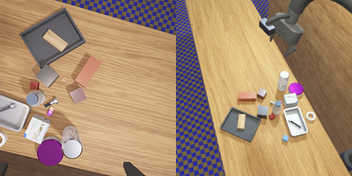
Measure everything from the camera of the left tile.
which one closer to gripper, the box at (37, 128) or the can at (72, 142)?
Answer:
The can
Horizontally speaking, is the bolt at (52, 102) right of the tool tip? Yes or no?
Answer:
No
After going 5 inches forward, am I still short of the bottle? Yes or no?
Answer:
Yes
